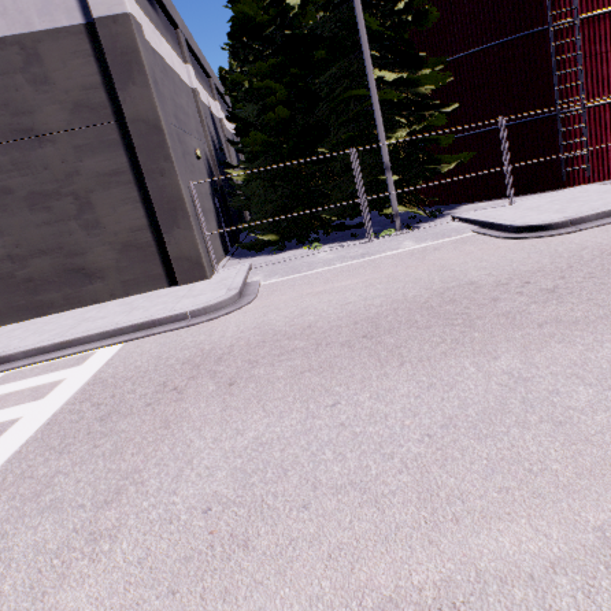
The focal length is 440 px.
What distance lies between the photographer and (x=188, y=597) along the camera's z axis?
3.15 metres

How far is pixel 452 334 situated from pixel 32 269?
1278 centimetres

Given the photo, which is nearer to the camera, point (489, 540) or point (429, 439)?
point (489, 540)

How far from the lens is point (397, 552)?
117 inches

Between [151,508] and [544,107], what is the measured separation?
18544 millimetres

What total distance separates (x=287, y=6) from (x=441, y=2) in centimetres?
654

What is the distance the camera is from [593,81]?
14.9 meters

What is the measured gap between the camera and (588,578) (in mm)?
2398

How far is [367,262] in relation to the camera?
12.2 m

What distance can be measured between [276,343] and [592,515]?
17.8 feet

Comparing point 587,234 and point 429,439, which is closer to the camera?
point 429,439

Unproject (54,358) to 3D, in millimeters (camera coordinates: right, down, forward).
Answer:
(-5214, 1069, 10085)

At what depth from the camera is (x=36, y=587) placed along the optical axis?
3684mm

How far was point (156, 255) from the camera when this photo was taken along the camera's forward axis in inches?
548

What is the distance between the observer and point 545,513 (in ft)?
9.46

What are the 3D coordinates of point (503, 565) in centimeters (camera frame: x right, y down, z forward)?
(123, 159, 264)

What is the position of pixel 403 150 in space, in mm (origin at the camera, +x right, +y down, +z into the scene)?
(3666, -5743, 15491)

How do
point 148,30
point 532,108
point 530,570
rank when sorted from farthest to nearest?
point 532,108 → point 148,30 → point 530,570

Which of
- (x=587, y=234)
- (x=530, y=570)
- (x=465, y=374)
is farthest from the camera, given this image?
(x=587, y=234)

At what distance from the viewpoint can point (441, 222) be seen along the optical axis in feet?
49.9

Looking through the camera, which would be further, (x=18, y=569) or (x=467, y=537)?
(x=18, y=569)

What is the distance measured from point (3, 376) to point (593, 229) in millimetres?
13390

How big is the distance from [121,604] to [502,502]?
2730 millimetres
